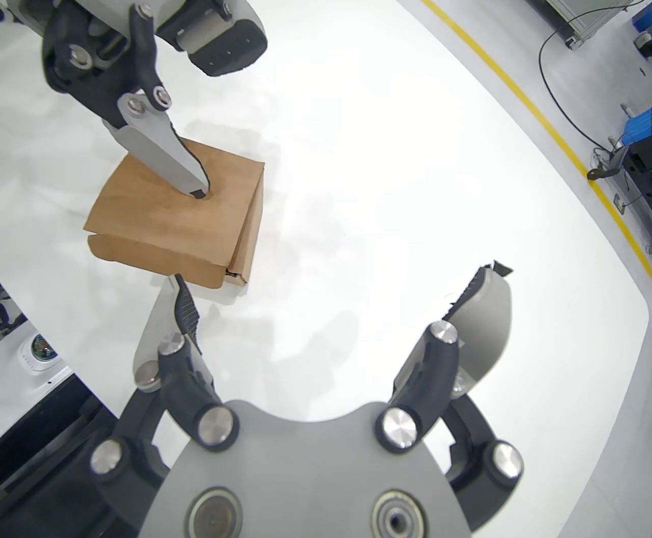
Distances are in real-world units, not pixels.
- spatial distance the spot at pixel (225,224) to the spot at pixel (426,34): 16.8 inches
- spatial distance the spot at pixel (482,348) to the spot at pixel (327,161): 9.5 inches
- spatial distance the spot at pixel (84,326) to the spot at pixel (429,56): 20.4 inches
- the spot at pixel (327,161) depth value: 10.7 inches
